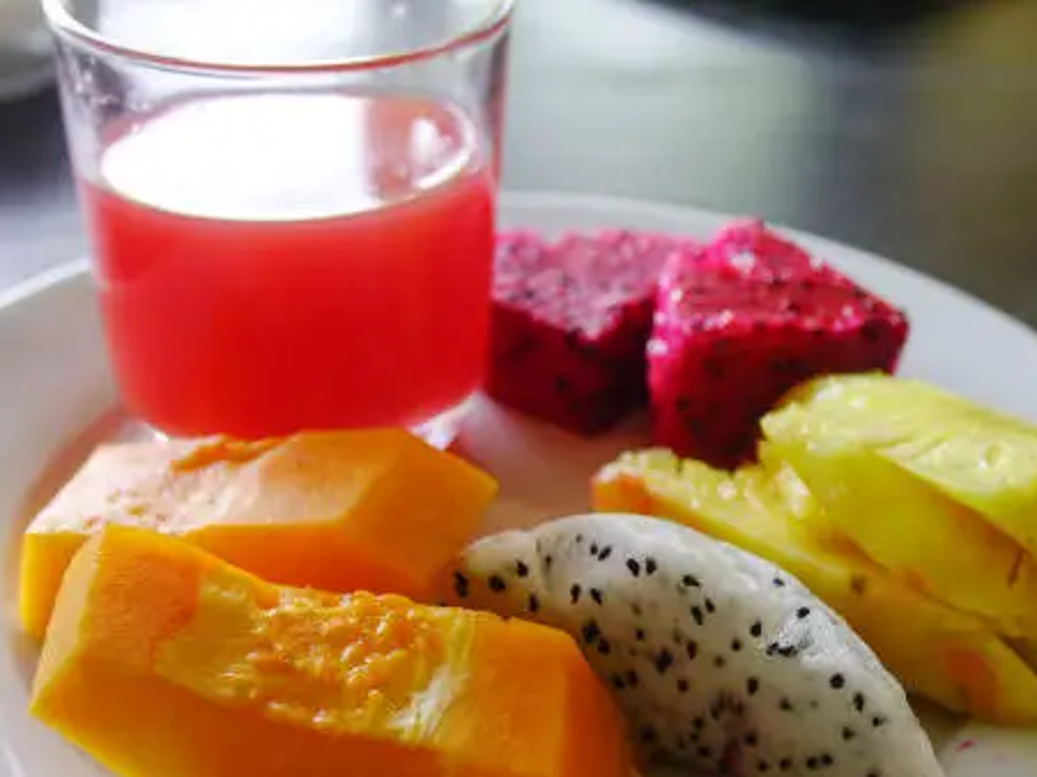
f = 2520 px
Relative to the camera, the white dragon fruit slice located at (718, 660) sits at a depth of 0.353 m.
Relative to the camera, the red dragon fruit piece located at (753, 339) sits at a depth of 0.411 m.
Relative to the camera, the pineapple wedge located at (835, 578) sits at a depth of 0.372 m.
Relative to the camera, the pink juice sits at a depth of 0.397 m.
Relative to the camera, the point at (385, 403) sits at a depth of 0.418 m.
